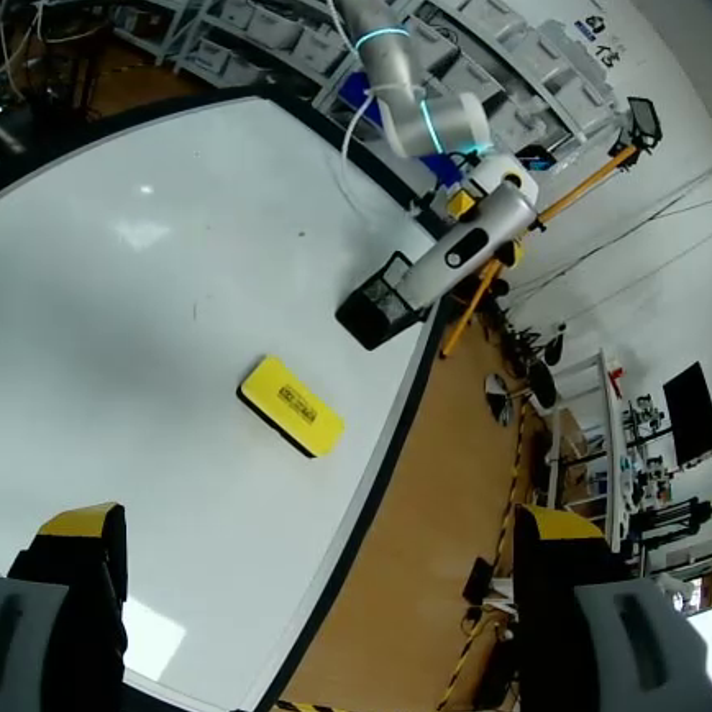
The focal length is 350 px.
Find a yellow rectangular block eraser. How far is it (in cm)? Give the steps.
Position in the image: (269, 391)
Opposite edges: (251, 372), (333, 445)
Apparent size = √((333 - 251)² + (445 - 372)²) = 110 px
Actual size ≈ 11.0 cm
Depth = focal length × actual size / apparent size = 350 × 11.0 / 110 = 35.0 cm
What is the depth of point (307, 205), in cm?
51.8
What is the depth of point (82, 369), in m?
0.26
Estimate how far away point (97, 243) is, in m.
0.31
